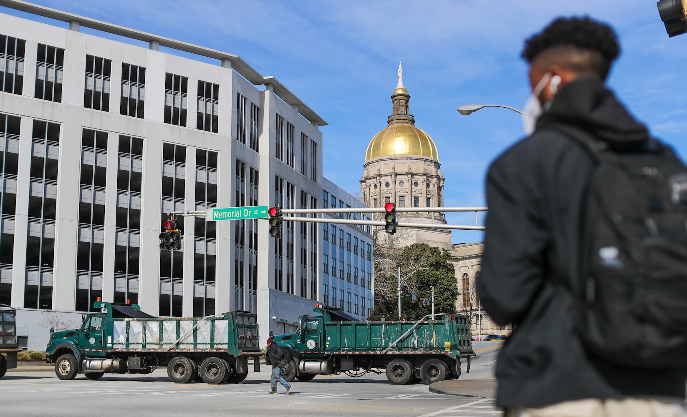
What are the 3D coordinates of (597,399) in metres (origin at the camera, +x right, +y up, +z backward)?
(0.83, -0.63, -2.43)

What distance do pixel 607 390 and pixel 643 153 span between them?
798mm

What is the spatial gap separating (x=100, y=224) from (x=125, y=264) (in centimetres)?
332

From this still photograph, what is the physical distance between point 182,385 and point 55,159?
29.5 metres

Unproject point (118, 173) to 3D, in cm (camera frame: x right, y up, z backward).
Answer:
(-1619, 254, -5331)

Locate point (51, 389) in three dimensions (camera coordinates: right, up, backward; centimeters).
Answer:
(-906, -561, -2298)

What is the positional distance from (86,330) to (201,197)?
2847cm

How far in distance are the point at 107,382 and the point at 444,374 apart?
1291cm

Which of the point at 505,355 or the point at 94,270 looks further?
the point at 94,270

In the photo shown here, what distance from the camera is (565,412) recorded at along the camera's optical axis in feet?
8.04

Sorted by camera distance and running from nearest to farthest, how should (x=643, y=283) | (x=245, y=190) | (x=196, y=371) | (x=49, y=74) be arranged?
(x=643, y=283) → (x=196, y=371) → (x=49, y=74) → (x=245, y=190)

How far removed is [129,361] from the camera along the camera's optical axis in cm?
2906

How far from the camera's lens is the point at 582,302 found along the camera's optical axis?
94.7 inches

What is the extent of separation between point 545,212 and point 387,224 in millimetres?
20280

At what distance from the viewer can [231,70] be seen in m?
59.2

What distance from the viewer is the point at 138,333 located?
29.2m

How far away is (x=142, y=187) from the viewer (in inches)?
2119

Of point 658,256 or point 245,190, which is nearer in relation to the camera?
point 658,256

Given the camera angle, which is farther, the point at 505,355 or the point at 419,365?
the point at 419,365

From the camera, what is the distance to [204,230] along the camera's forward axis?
186 ft

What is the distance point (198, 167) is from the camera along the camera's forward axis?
5719 cm

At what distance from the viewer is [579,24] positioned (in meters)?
2.79

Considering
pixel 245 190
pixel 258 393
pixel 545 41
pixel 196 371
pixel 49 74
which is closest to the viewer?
pixel 545 41
